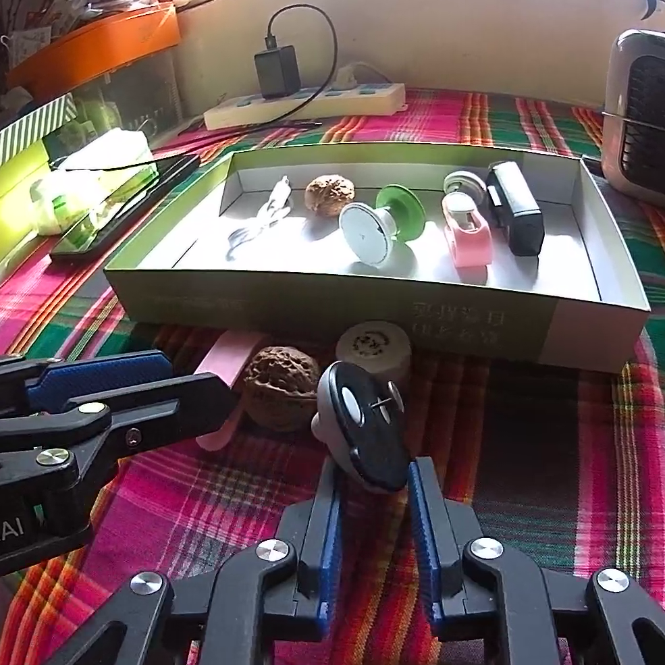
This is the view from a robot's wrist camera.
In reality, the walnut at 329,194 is 1.2 in wide.
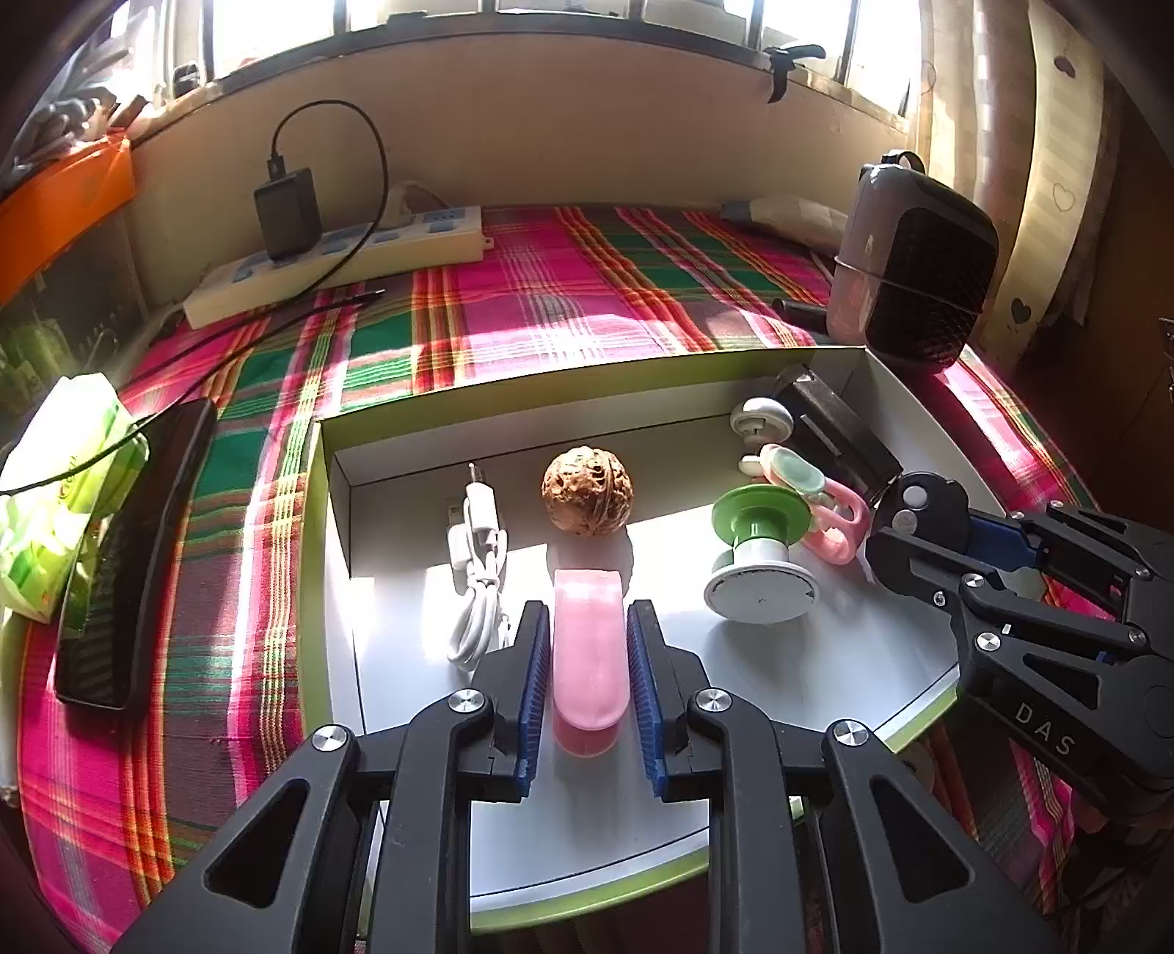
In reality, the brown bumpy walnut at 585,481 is 1.1 in wide.
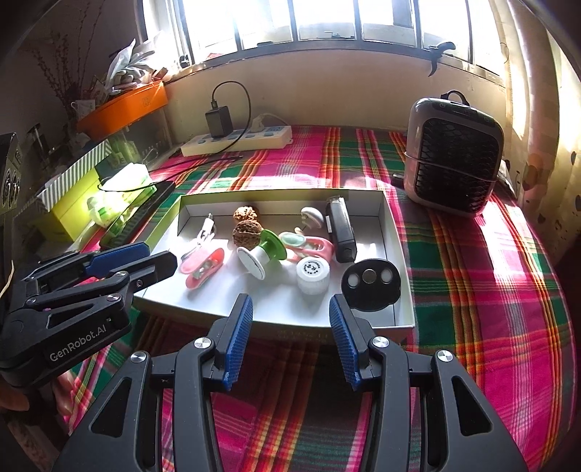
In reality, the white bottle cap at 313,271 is 1.0 in wide.
